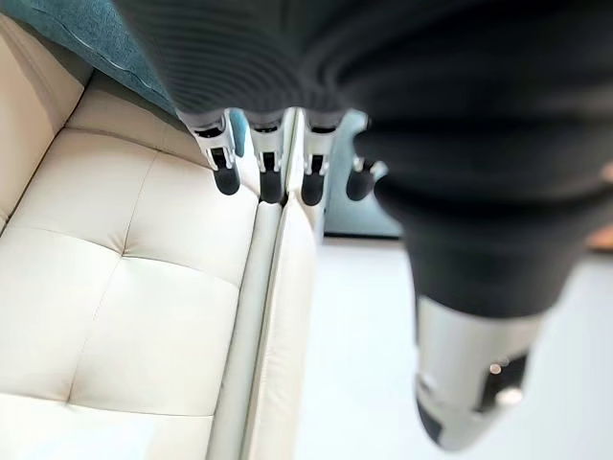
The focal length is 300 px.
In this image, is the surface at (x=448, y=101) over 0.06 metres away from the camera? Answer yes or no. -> no
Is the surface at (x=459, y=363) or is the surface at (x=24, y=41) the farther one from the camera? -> the surface at (x=24, y=41)
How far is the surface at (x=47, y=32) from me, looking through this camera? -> 0.37 metres
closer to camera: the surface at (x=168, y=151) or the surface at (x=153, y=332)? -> the surface at (x=153, y=332)
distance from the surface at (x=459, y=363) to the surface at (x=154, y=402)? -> 0.47 metres
